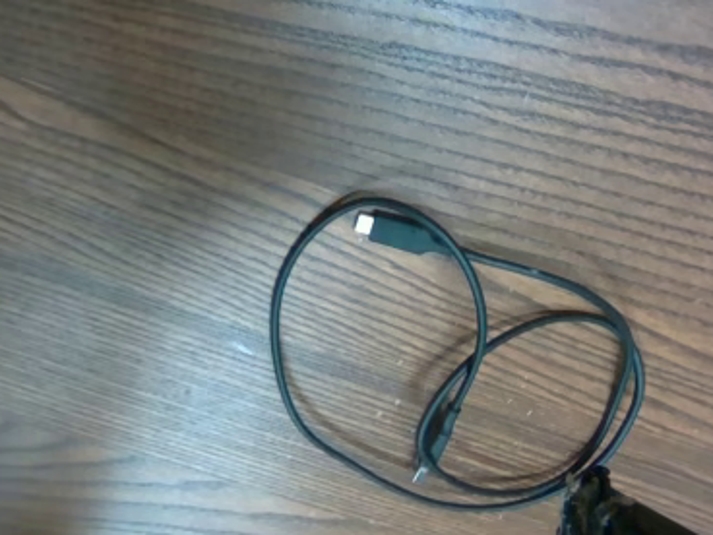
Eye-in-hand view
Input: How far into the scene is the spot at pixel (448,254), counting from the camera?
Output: roughly 27.1 centimetres
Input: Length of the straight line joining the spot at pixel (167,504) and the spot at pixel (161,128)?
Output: roughly 19.9 centimetres
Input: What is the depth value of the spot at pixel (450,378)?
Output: roughly 29.9 centimetres
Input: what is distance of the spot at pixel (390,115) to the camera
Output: roughly 24.7 centimetres
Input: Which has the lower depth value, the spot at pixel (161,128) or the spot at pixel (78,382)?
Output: the spot at pixel (161,128)
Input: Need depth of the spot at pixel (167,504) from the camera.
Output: roughly 32.0 centimetres
